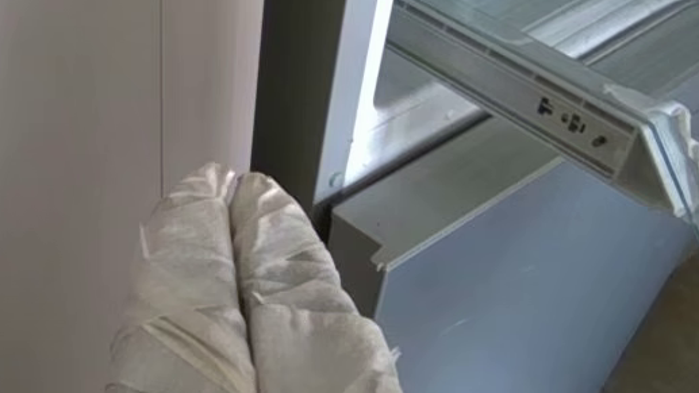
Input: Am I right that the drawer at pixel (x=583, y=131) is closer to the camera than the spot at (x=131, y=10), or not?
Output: no
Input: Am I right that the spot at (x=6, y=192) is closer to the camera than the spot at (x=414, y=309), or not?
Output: yes
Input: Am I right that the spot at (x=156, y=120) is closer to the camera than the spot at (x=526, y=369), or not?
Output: yes
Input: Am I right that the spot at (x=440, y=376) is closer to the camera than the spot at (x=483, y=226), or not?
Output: no
